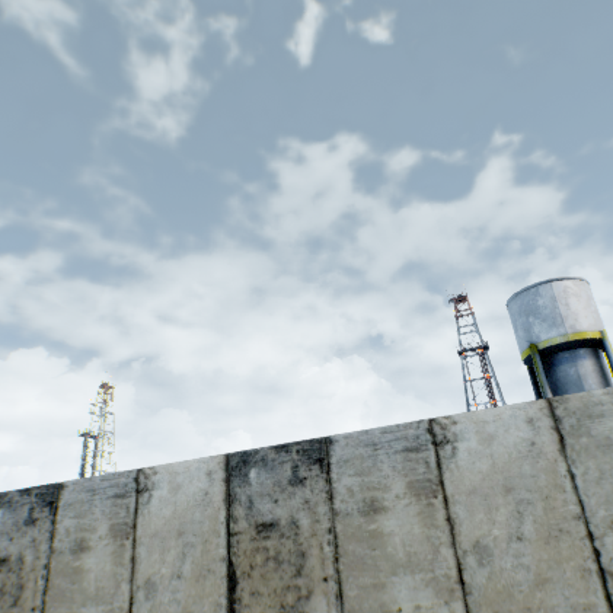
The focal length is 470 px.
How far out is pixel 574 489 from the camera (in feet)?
13.6

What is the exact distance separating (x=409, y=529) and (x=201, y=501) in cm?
245

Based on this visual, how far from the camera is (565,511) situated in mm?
4112

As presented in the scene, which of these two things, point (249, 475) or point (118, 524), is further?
point (118, 524)

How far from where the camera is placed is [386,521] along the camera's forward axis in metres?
4.68

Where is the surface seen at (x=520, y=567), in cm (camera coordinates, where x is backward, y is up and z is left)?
(-409, -241, -200)

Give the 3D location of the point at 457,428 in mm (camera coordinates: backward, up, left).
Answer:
(-4758, -1288, -1621)

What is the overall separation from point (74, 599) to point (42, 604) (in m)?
0.46

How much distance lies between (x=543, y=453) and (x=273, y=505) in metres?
2.93

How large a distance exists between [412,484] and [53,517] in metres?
4.64

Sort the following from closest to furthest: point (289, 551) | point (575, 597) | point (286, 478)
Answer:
point (575, 597), point (289, 551), point (286, 478)

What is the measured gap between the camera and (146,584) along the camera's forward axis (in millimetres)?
5403

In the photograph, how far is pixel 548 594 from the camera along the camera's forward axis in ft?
12.9

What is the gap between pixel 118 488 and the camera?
6020 mm

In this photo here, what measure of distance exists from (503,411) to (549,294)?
1968cm

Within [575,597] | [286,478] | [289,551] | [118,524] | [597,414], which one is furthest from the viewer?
[118,524]

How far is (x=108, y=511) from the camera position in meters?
5.95

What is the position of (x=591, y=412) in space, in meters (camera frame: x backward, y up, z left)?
(-4.34, -1.05, -2.84)

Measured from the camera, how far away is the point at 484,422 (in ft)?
15.4

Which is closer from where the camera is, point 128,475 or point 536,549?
point 536,549

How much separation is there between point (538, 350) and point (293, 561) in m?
20.0

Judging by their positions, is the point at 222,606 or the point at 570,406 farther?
the point at 222,606

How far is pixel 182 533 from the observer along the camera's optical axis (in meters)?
5.47
